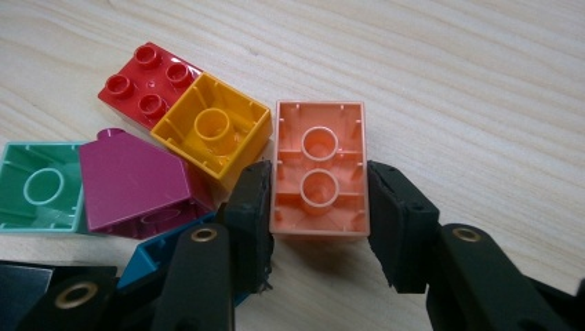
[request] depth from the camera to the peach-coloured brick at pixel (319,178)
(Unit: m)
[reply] 0.089
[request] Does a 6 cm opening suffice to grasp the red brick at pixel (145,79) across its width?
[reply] yes
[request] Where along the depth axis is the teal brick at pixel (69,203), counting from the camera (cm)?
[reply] 10.6
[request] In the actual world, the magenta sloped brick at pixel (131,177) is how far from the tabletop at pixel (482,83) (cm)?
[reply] 15.3
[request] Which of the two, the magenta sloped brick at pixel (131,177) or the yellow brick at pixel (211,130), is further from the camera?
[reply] yellow brick
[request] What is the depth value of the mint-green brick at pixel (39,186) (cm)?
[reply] 10.6
